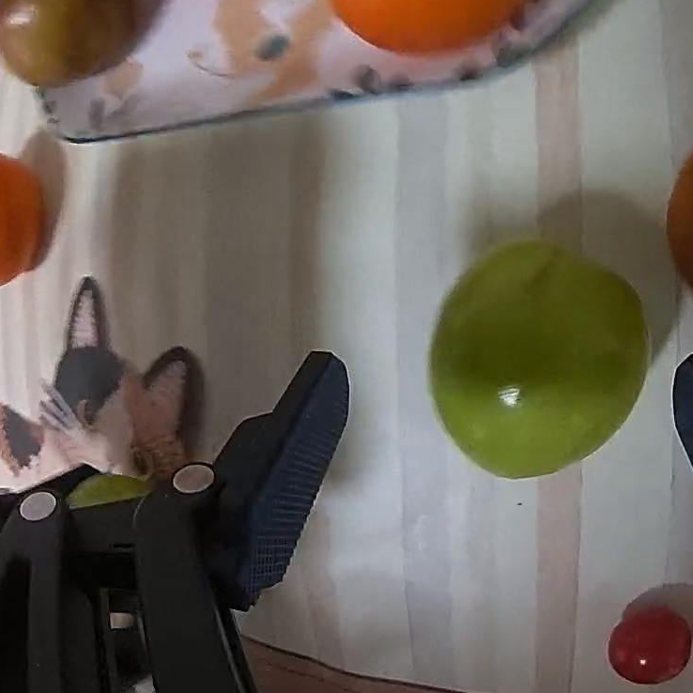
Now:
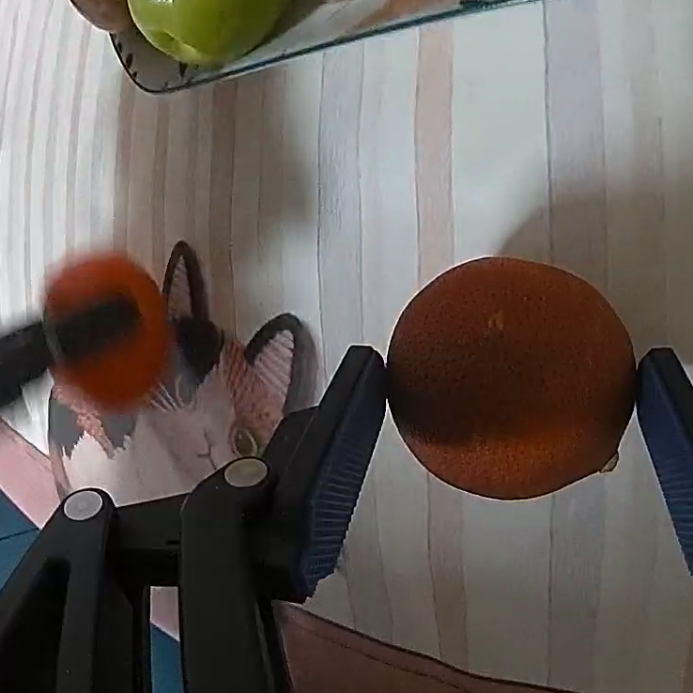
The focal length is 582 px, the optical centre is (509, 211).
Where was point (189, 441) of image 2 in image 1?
[91, 460]
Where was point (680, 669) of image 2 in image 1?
[531, 666]
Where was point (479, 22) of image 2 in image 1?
[344, 111]
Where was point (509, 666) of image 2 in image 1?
[380, 665]
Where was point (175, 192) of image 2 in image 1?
[83, 232]
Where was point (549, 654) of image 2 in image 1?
[414, 653]
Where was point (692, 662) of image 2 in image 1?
[540, 660]
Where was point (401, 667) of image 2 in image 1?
[287, 669]
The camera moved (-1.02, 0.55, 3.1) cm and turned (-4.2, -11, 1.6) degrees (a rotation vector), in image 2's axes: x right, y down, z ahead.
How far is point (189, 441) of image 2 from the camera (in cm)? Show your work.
Match in image 1: (91, 460)
Lens distortion: too large to triangulate
Depth by eye ≈ 20.7 cm
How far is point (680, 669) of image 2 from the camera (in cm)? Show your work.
Match in image 1: (531, 666)
Lens distortion: too large to triangulate
Depth by eye ≈ 12.9 cm
